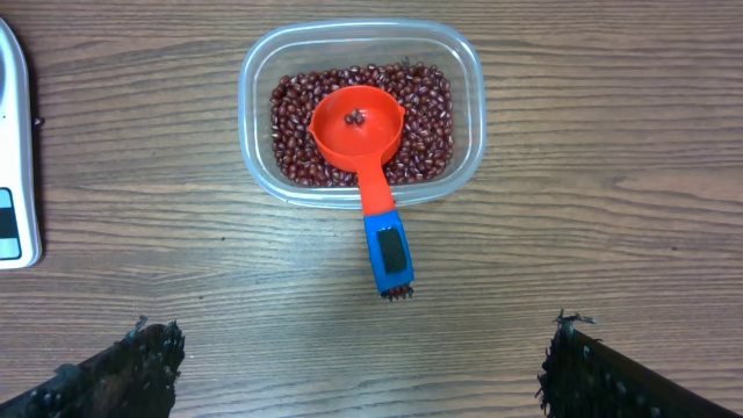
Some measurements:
Aligning the TCP with the small white scale at (19, 228) requires a shift to the left.
In the wrist camera view, aligning the jaws with the bowl at (318, 47) takes a move of 3.5 centimetres left and 6.4 centimetres up.
From the end effector fingertips to the scoop at (356, 146) it is 18.9 centimetres.
Measured from the camera, the bowl at (318, 47) is 25.4 centimetres away.
Looking down the gripper's axis, the fingertips are behind the small white scale at (19, 228) by 17.8 centimetres.
